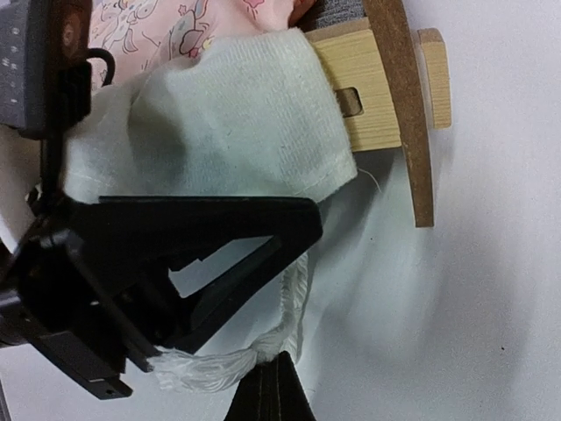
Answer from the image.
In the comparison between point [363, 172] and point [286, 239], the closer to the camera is point [286, 239].
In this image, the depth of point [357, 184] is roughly 7 inches.
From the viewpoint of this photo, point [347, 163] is 4 inches away.
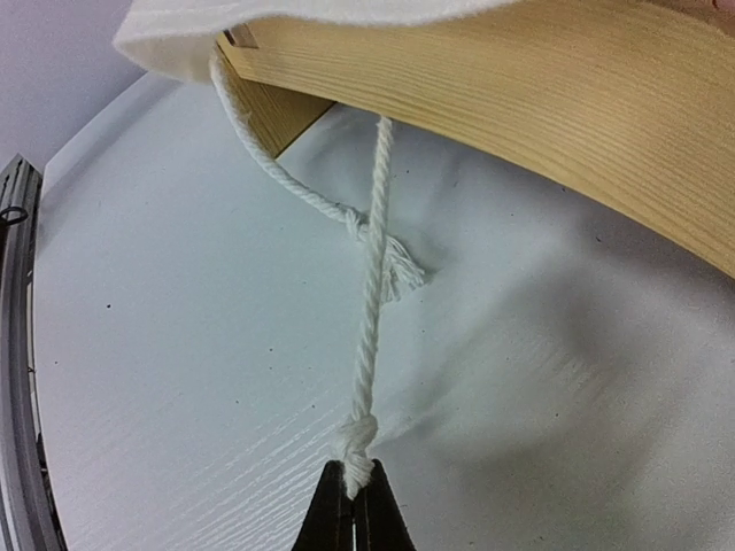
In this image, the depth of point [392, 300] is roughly 6 inches.
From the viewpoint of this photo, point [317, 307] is 6 inches away.
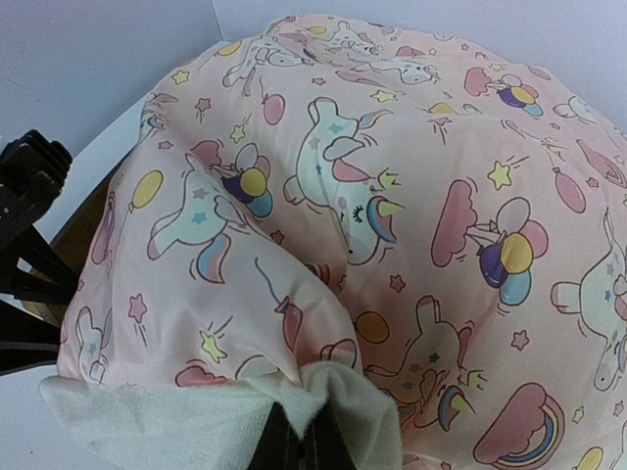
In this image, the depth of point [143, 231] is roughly 4 inches.
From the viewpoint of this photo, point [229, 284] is 4 inches away.
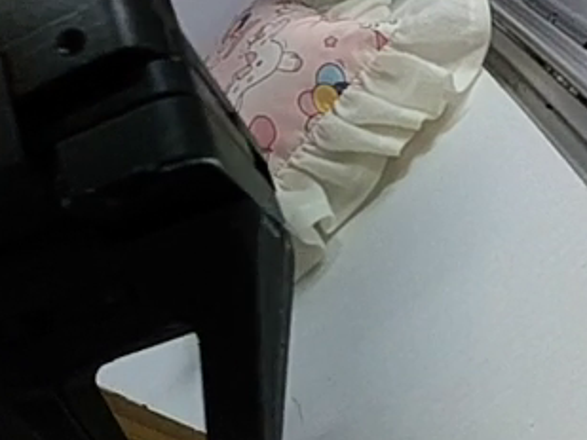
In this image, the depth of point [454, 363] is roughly 9 inches.
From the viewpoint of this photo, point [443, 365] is 9 inches away.
